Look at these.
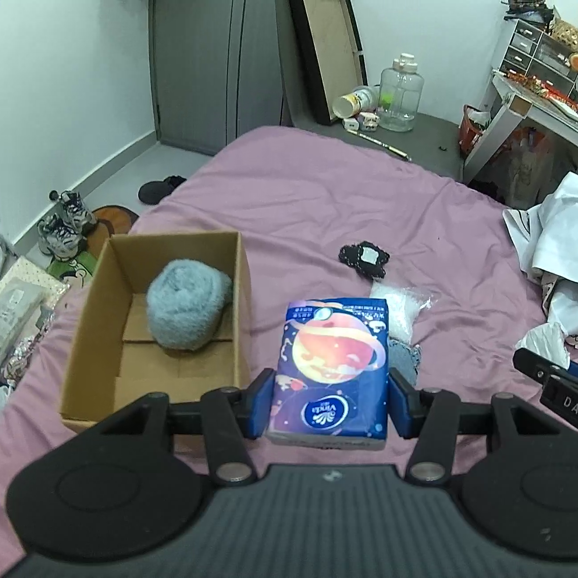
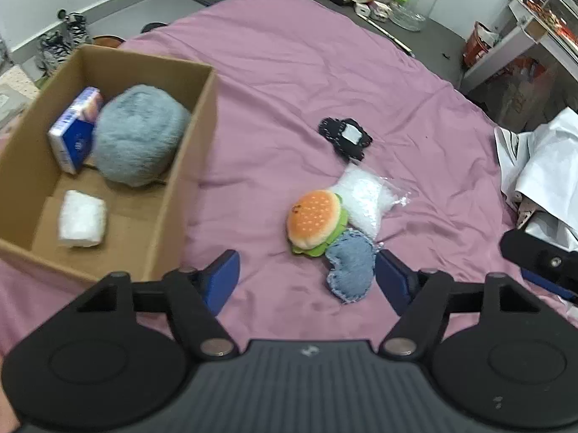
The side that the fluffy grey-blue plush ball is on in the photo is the left.
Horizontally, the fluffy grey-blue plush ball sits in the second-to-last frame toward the left.
